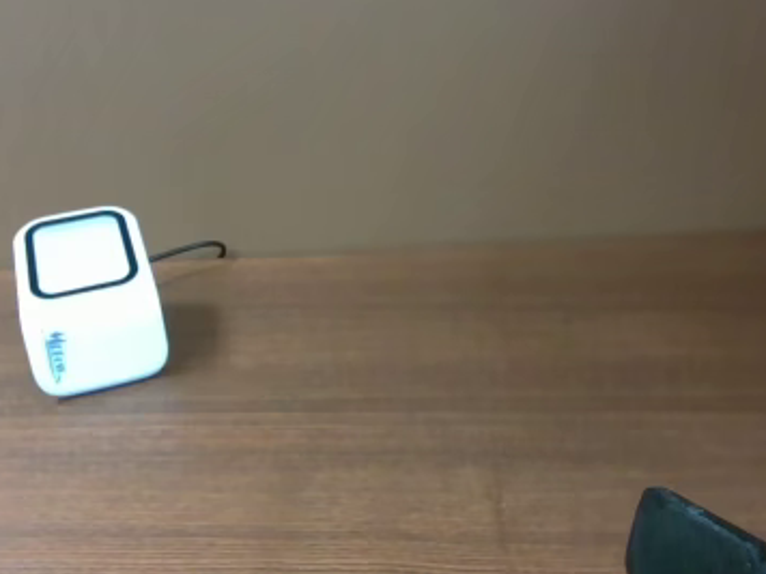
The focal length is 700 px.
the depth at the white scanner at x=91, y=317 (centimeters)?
44.8 cm

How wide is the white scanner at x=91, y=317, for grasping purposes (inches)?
3.5 in

